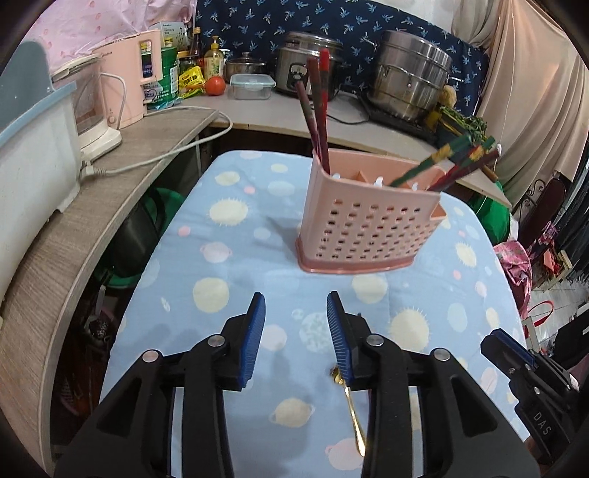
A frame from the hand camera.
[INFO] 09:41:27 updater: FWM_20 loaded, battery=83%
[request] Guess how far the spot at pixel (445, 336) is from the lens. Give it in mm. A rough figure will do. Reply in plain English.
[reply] 246 millimeters.
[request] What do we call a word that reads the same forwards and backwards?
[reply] It is called a palindrome.
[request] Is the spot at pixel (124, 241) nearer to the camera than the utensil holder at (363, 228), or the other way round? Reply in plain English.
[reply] The utensil holder at (363, 228) is nearer.
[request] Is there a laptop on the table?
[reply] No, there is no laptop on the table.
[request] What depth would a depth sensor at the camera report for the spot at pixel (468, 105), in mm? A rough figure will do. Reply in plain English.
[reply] Close to 705 millimeters.
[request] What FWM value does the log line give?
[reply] FWM_20
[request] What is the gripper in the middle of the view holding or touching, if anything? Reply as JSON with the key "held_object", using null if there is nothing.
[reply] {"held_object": null}
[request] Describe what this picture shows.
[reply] Black and blue robot grippers reach over a table with a light blue spotted cloth, where a pink basket holds several long utensils and a gold-coloured utensil lies nearby, with pots and other kitchen items on a counter behind.
